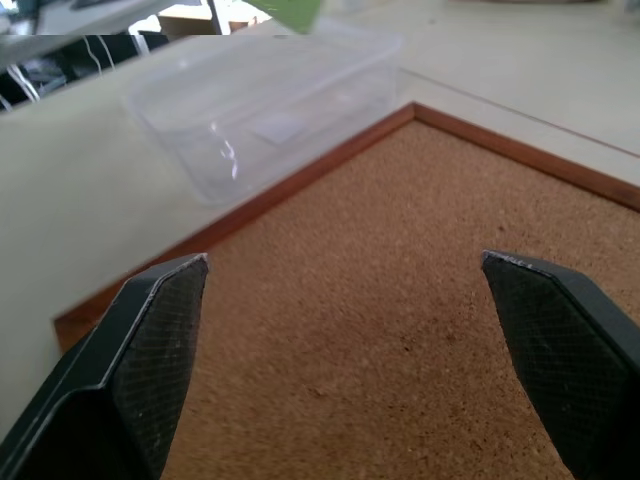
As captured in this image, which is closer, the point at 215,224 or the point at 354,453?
the point at 354,453

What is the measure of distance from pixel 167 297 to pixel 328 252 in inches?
5.30

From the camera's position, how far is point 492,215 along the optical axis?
19.7 cm

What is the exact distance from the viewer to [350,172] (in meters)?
0.25

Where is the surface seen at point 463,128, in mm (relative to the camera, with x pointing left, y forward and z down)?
(-97, 255, -73)

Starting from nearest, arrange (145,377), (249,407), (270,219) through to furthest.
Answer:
(145,377) → (249,407) → (270,219)

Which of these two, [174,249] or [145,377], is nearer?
[145,377]

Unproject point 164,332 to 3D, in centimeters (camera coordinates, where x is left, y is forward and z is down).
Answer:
(2.7, 7.1, 1.7)

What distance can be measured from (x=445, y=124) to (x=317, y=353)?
0.18m

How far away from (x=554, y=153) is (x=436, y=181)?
75mm

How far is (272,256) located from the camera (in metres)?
0.21

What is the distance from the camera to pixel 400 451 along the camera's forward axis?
128 mm

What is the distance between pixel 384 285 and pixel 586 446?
117mm

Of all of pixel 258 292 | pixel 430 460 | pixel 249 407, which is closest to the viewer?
pixel 430 460

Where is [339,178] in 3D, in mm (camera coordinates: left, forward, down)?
(-15, 250, -39)

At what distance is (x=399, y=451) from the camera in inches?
5.04

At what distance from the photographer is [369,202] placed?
8.93 inches

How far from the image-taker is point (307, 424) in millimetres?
141

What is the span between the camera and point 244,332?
177mm

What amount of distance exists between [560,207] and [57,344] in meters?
0.26

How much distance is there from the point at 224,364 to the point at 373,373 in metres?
0.06

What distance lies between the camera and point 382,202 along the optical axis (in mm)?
224

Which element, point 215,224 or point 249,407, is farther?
point 215,224
